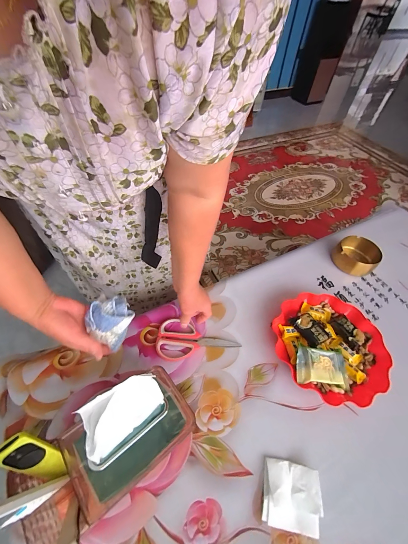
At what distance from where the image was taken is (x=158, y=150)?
21.8 centimetres

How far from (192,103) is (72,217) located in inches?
13.46

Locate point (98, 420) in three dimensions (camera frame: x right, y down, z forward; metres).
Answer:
(-0.150, 0.211, 0.325)

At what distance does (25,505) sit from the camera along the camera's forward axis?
267 mm

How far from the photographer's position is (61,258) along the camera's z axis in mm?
593

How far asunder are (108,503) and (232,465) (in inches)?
7.77

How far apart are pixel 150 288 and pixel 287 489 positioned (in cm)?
53.8

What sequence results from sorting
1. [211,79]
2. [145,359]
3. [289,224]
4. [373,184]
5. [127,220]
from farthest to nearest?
[373,184]
[289,224]
[145,359]
[127,220]
[211,79]

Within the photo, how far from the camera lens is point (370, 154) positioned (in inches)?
74.59

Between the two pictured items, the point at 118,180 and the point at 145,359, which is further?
the point at 145,359

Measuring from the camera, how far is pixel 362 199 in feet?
5.057

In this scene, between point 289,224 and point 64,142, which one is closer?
point 64,142

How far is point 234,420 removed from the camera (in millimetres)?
430

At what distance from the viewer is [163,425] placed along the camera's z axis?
354 mm

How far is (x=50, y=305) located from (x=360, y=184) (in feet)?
6.611

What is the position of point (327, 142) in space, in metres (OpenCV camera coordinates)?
(1.108, -1.161, 2.049)

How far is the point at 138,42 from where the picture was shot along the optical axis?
138 mm

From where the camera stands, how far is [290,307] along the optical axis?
1.759 feet

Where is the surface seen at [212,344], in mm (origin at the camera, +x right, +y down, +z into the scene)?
(19, 163, 513)

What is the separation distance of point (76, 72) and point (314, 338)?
0.536 meters

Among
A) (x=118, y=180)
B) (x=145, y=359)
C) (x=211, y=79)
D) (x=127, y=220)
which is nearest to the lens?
(x=211, y=79)

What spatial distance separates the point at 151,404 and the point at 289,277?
0.455 meters
